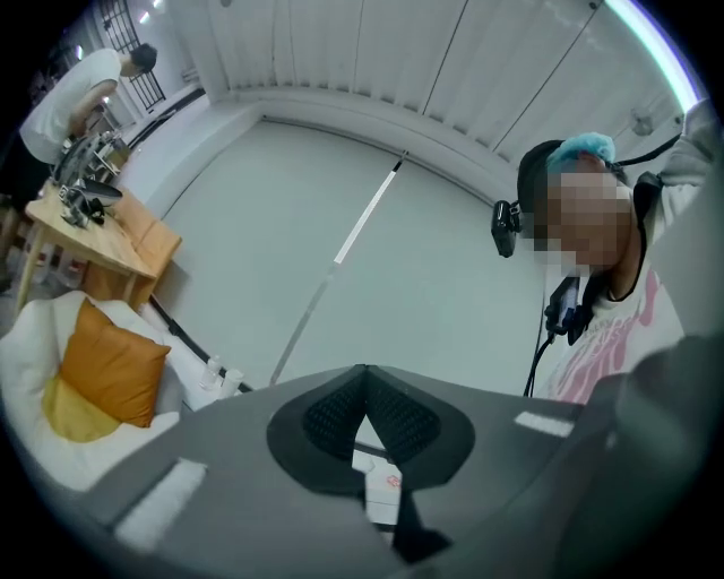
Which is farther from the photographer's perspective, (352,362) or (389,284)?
(389,284)

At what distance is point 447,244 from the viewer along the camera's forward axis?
1.086 m

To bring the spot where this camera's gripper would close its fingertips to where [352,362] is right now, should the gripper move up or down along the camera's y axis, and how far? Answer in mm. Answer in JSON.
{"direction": "down", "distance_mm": 350}

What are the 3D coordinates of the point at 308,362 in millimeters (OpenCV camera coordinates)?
(-283, 403, 822)

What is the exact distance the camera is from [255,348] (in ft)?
2.660

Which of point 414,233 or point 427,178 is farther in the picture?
point 427,178

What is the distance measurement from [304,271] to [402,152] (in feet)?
4.346

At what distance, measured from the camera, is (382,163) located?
48.38 inches

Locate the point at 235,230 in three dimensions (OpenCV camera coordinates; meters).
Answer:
(-0.852, -0.370, 0.966)

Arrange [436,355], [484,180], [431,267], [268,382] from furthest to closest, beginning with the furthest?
[484,180]
[431,267]
[436,355]
[268,382]

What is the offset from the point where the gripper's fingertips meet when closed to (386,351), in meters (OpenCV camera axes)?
(0.118, 0.300, 0.764)

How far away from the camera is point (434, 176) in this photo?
1.258m

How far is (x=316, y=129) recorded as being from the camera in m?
1.298

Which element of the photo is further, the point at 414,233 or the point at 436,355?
the point at 414,233

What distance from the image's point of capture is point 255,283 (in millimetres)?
897

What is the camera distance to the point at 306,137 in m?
1.255

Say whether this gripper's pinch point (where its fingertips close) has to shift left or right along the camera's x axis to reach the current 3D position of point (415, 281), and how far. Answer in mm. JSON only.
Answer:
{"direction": "right", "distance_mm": 307}

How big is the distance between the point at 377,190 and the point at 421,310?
34.81 inches

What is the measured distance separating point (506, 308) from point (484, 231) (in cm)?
62.3

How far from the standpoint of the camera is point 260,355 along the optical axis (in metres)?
0.805

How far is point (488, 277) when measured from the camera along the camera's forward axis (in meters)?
1.064

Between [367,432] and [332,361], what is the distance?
464mm

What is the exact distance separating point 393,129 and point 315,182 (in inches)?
33.03

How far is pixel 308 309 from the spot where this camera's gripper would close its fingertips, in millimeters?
842

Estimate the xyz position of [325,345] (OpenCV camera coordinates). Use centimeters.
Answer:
(-19.6, 31.6, 85.3)

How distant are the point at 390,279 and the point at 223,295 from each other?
100.9 cm

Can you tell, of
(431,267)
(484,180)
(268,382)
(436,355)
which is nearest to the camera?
(268,382)
